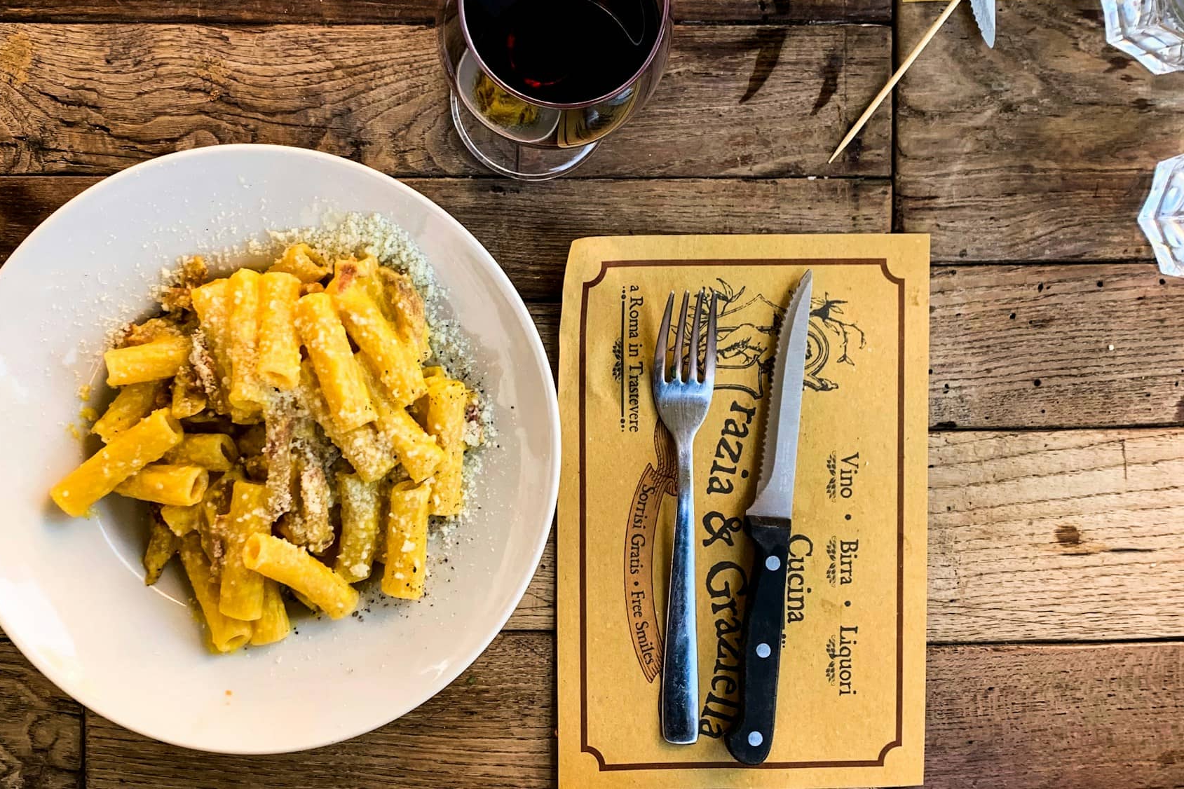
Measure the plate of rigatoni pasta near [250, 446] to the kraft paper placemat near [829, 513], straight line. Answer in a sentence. In the real scene, the plate of rigatoni pasta near [250, 446] and the kraft paper placemat near [829, 513] are separated by 26.8cm, point to point.
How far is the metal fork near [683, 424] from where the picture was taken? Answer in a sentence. The range from the camera to the metal fork near [683, 424] is 70.6cm.
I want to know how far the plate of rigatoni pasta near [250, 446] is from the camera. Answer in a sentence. The range from the camera to the plate of rigatoni pasta near [250, 446] is 65.6cm.
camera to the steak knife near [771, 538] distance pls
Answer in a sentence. Looking through the camera, the steak knife near [771, 538] is about 70.3cm away.
